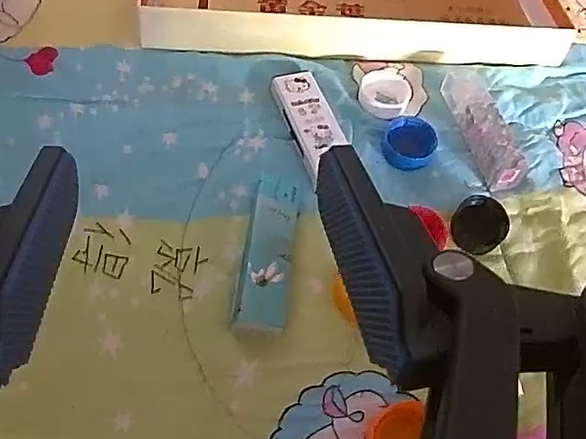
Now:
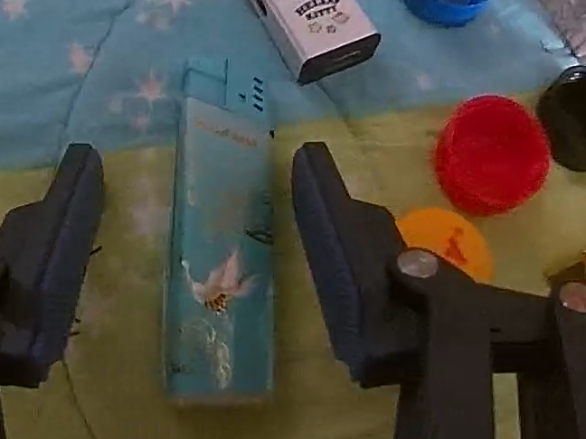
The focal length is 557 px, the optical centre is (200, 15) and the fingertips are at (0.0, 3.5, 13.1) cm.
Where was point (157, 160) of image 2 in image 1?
[240, 223]
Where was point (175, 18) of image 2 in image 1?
[255, 154]
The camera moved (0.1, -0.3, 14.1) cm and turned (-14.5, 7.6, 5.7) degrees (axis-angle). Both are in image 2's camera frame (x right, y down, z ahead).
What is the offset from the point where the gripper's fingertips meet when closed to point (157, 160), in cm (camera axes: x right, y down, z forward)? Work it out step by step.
Same point in image 1: (240, 223)
Lens distortion: too large to triangulate
Depth ~ 13.0 cm
Right of the camera = (x - centre x) * depth / focal length = (157 - 200) * 13.0 / 557 = -1.0 cm
Down from the camera = (y - centre y) * depth / focal length = (160 - 15) * 13.0 / 557 = 3.4 cm
From the fingertips = (right, down, depth) - fingertips = (-1.0, 3.4, 13.0) - (0.0, 3.5, 13.1) = (-1.0, -0.1, -0.1) cm
Is that point where the fingertips would close? yes
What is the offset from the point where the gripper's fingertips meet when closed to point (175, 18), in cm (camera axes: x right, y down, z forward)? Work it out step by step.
Same point in image 1: (255, 154)
Lens distortion: too large to triangulate
Depth ~ 15.7 cm
Right of the camera = (x - centre x) * depth / focal length = (175 - 200) * 15.7 / 557 = -0.7 cm
Down from the camera = (y - centre y) * depth / focal length = (18 - 15) * 15.7 / 557 = 0.1 cm
From the fingertips = (right, down, depth) - fingertips = (-0.7, 0.1, 15.7) - (0.0, 3.5, 13.1) = (-0.7, -3.4, 2.6) cm
Is that point where the fingertips would close? no
